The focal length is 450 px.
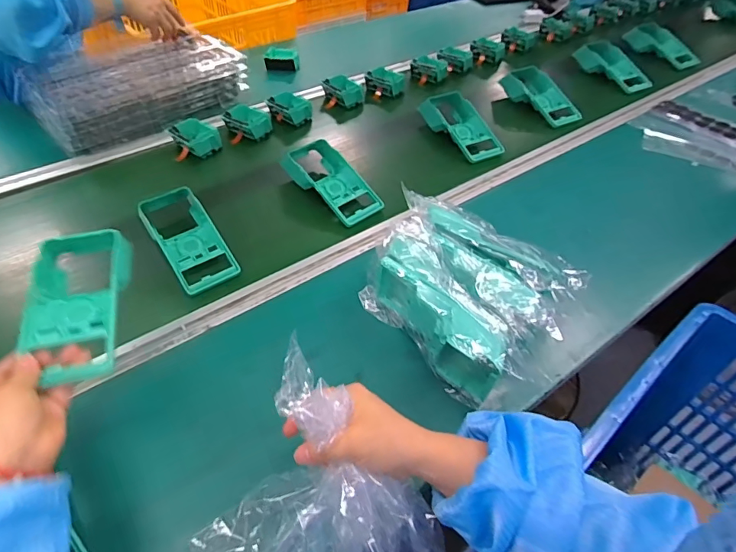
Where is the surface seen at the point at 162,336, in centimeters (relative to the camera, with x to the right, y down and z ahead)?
(-25.6, 7.5, 54.0)

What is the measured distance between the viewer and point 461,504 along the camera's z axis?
346mm

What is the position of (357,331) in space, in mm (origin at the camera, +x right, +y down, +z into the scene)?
(-15, 72, 584)

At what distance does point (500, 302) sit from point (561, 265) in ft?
0.32

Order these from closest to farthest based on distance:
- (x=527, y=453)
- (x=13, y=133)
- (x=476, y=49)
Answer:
1. (x=527, y=453)
2. (x=13, y=133)
3. (x=476, y=49)

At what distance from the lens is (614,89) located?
3.769 feet

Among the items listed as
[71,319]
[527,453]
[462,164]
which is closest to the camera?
[527,453]

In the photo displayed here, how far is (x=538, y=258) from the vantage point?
573 mm

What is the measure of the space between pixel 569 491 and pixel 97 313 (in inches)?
17.29

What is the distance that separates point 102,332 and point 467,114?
2.589 feet

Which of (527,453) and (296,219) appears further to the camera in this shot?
(296,219)

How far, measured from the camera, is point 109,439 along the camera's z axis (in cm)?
44.4

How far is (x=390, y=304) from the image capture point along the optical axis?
0.57 m

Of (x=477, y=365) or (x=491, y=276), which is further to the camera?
(x=491, y=276)

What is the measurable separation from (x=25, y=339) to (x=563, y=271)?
573mm

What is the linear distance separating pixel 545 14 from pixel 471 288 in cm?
129.8

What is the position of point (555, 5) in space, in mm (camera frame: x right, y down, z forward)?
(577, -839, 1445)

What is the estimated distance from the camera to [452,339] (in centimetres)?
48.4

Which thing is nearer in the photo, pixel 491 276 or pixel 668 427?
pixel 491 276

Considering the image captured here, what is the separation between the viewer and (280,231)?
71.6 cm

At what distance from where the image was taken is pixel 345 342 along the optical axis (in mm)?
577

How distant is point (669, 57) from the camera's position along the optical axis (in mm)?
1302

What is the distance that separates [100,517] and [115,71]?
0.84m
